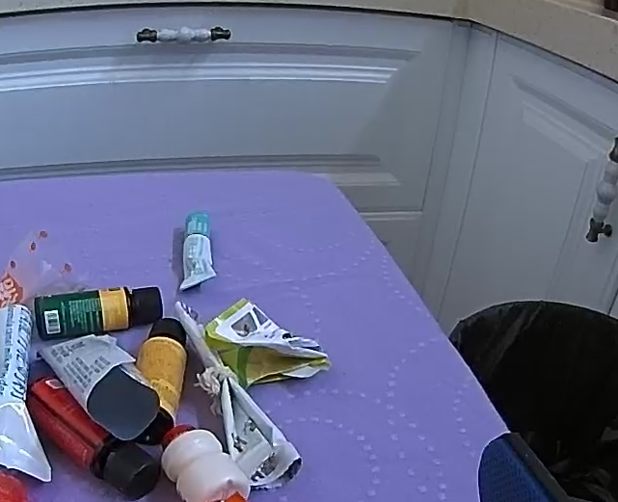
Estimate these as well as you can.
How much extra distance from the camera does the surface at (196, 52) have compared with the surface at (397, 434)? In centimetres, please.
47.1 cm
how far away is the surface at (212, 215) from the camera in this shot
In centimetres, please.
43.6 cm
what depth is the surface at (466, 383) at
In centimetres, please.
29.9 cm
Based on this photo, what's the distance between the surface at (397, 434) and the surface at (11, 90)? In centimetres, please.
66.9 cm
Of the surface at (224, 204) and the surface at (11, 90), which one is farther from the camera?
The surface at (11, 90)
